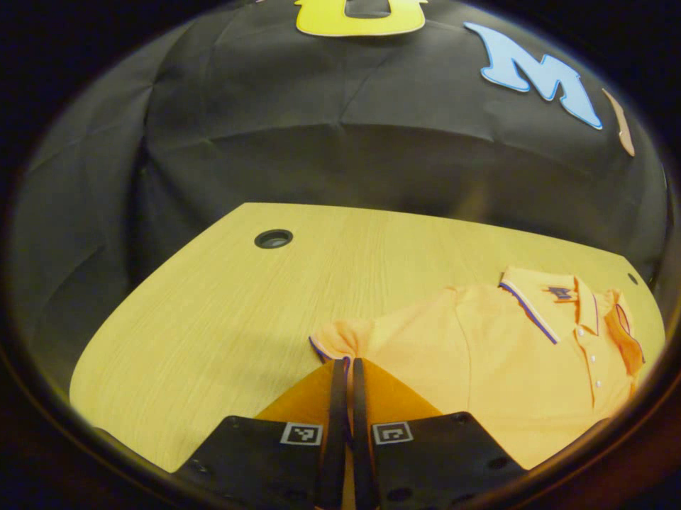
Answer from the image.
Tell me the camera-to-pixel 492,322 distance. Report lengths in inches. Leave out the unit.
7.1
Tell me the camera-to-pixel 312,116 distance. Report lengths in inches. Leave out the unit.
15.0
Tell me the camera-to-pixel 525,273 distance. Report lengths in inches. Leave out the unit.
9.1
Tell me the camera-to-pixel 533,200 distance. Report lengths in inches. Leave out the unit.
13.4
